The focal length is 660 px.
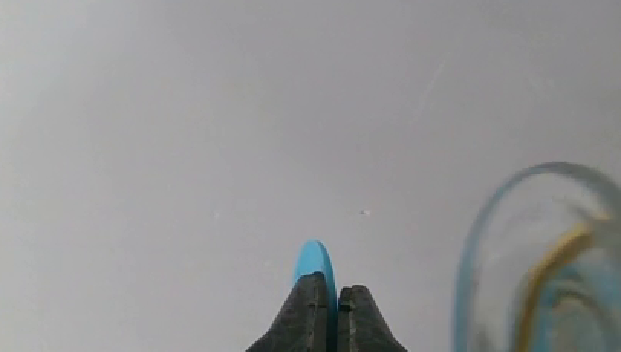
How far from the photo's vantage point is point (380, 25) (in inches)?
12.80

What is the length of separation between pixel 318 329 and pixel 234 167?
0.292m

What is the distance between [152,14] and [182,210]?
0.495 feet

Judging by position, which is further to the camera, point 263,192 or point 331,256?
point 331,256

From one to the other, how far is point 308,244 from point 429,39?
0.623 feet

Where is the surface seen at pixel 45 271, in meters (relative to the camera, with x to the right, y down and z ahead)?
(-0.180, 0.066, 0.455)

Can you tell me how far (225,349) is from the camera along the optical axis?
59.3 centimetres

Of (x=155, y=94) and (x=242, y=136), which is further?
(x=242, y=136)

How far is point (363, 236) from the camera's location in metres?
0.475

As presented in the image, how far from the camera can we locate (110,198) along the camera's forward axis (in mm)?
403

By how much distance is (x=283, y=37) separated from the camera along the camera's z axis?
0.323 m

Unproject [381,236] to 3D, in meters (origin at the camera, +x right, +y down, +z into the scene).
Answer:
(0.052, 0.044, 0.479)

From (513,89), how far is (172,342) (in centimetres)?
35.9

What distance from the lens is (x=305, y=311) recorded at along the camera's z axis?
11.9 cm

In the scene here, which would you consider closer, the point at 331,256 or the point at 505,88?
the point at 505,88

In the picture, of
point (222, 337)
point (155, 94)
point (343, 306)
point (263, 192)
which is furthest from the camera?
point (222, 337)

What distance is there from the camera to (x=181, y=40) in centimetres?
31.8

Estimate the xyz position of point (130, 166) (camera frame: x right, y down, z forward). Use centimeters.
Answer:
(-10.1, -0.5, 38.2)

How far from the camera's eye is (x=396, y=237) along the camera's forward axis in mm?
484

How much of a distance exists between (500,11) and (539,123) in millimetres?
99

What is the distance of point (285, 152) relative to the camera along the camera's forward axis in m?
0.390

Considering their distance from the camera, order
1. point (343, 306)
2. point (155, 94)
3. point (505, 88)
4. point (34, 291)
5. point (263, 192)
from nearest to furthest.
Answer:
1. point (343, 306)
2. point (155, 94)
3. point (505, 88)
4. point (263, 192)
5. point (34, 291)

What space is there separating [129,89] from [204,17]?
2.30 inches
